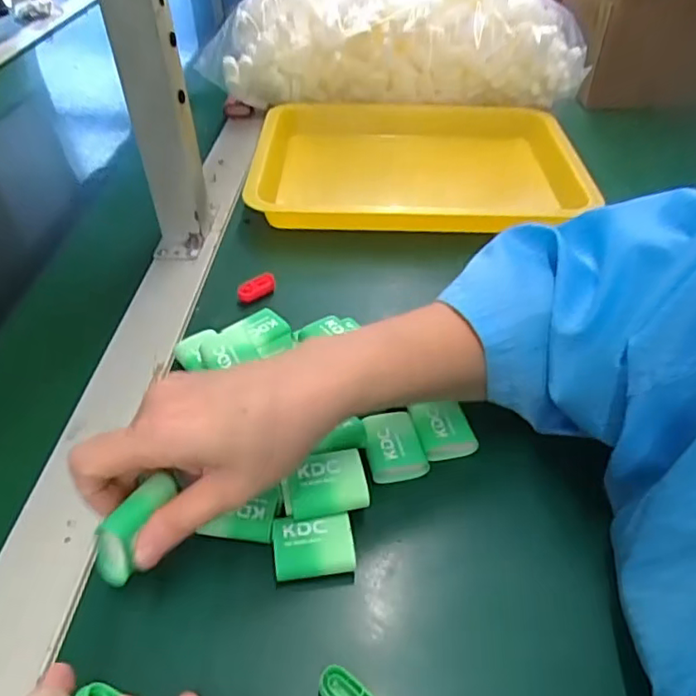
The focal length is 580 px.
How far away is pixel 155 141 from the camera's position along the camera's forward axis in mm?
485

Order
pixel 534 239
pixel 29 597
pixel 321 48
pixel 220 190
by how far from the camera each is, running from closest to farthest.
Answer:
pixel 29 597 → pixel 534 239 → pixel 220 190 → pixel 321 48

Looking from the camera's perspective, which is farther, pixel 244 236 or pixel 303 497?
pixel 244 236

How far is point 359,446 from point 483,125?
501mm

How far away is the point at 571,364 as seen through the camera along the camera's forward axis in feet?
1.028

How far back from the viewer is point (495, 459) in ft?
1.194

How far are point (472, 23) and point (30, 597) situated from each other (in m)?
0.679

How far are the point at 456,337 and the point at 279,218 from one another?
0.293 meters

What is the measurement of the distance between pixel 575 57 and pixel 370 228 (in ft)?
1.165

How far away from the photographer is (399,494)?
34.7 cm

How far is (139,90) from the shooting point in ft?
1.516

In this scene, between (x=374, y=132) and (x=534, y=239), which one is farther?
(x=374, y=132)

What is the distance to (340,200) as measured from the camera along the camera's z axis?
29.49 inches

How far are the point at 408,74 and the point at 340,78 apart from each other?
8.1 cm

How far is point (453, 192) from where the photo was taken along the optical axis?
0.736 m

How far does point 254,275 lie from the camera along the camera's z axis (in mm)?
497

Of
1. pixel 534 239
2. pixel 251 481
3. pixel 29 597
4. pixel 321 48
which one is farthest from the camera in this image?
pixel 321 48

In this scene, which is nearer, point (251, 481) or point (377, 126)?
point (251, 481)

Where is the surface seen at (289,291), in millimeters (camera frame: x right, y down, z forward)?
(-49, -46, 490)

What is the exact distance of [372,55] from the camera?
2.305 ft

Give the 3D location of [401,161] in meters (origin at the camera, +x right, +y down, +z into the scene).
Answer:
(0.066, -0.228, 0.735)

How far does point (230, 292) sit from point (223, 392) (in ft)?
0.737

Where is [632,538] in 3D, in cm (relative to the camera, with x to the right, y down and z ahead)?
(13.7, 9.2, 27.4)
